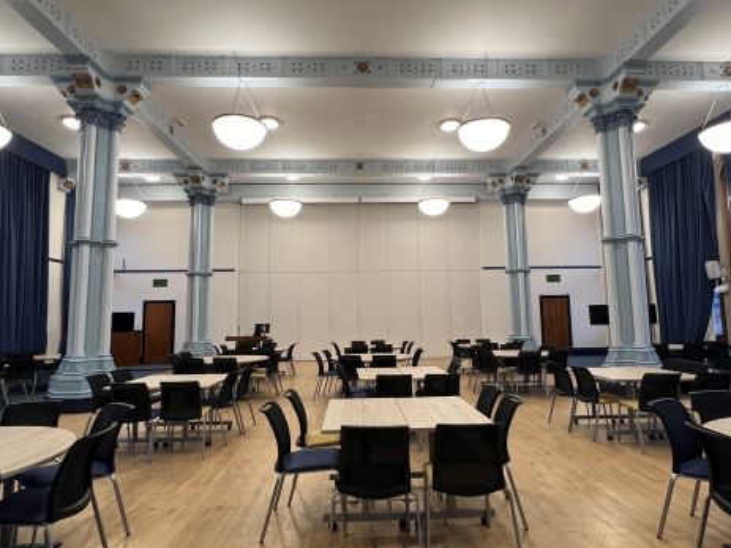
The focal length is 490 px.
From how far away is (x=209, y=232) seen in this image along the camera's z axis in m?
11.8

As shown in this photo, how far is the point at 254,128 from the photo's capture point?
20.5 feet

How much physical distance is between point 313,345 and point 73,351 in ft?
26.3

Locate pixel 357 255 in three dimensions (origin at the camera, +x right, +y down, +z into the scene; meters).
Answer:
(-0.21, -0.57, 14.47)

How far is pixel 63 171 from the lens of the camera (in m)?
11.6

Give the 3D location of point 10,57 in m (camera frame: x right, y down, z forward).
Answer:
(-4.88, -2.98, 6.78)

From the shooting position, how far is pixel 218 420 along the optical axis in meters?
6.15

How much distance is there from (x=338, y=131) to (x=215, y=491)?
740 cm

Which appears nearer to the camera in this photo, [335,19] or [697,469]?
[697,469]

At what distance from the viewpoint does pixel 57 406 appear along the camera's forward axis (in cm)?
344

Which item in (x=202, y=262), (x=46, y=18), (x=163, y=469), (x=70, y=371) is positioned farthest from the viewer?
(x=202, y=262)

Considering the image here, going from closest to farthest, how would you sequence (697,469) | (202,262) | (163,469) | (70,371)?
(697,469), (163,469), (70,371), (202,262)

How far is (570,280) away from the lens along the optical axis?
14.6 metres

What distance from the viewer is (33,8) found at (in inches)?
212

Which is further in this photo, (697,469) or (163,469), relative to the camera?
(163,469)

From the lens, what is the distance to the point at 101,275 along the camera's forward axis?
688cm

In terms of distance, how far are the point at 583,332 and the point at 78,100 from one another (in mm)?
13669

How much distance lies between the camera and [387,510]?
355 cm

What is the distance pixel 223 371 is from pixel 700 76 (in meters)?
8.14

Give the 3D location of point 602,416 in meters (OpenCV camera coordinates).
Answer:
(2.79, 1.66, 5.70)

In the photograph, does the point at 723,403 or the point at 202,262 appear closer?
the point at 723,403

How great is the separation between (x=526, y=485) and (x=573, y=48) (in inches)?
232

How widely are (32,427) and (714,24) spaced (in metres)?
8.40
